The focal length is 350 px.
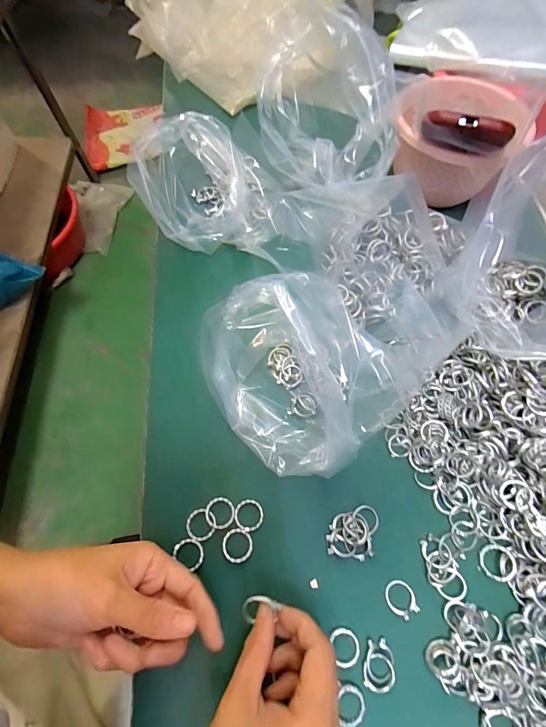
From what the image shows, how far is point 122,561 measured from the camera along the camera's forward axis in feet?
0.73

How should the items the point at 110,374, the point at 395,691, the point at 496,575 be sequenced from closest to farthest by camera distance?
the point at 395,691 → the point at 496,575 → the point at 110,374

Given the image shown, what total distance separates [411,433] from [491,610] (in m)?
0.14

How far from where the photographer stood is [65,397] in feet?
3.61

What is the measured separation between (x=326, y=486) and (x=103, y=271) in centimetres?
128.7

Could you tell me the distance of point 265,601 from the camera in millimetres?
230

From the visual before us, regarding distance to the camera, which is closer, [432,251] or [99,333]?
[432,251]

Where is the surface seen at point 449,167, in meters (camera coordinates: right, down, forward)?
(0.192, -0.213, 0.378)

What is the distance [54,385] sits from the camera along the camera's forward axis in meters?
1.14

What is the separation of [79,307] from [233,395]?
116.1 centimetres

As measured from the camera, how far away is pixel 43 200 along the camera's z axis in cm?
117.2

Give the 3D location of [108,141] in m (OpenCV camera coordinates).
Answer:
(-0.728, -0.987, 1.544)

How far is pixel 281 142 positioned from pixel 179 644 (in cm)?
42.7

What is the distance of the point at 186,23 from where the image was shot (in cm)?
51.2

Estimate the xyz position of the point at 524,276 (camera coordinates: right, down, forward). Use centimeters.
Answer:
(24.1, -8.3, 33.3)

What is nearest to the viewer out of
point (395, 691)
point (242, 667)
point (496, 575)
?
point (242, 667)

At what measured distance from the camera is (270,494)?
0.985 ft

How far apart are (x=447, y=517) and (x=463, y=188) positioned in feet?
1.18

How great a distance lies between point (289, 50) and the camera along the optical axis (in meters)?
0.31

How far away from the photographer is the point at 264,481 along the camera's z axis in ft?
1.00

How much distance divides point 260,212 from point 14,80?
191.1 cm

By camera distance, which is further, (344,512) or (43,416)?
(43,416)

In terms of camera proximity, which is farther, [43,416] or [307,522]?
[43,416]
